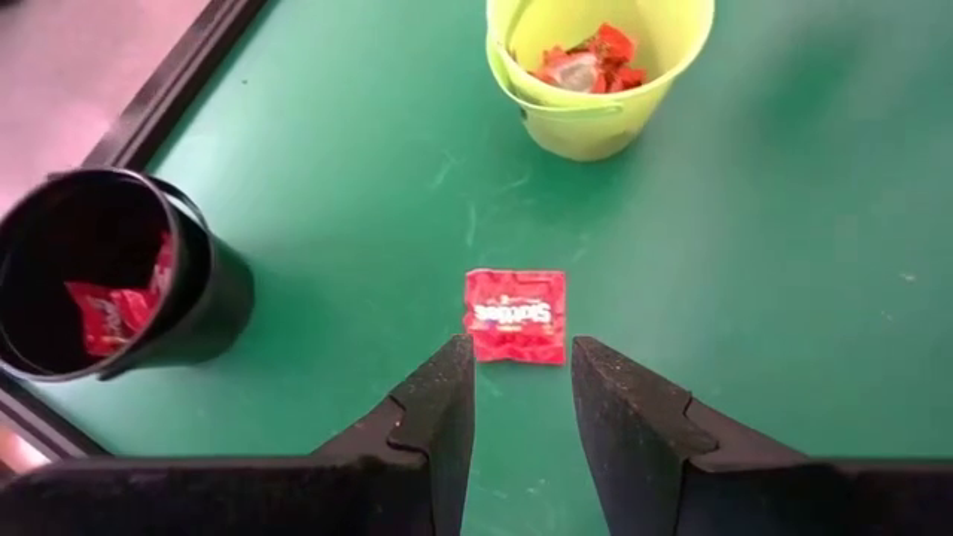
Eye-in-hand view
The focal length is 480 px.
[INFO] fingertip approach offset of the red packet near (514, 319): 24.4 centimeters
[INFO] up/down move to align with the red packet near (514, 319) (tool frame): 10.7 centimeters down
